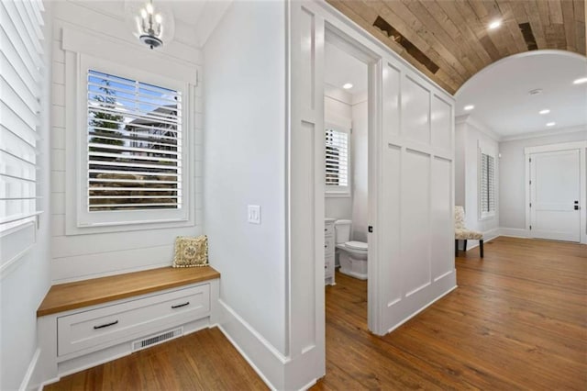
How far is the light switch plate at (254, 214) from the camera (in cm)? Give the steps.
Opposite edges: (254, 205), (254, 223)
Physical size ≈ 13.8 cm
Apparent size = 223 - 205 = 18 px
Focal length ≈ 250 px
Distance = focal length × physical size / apparent size = 250 × 13.8 / 18 = 191.7 cm
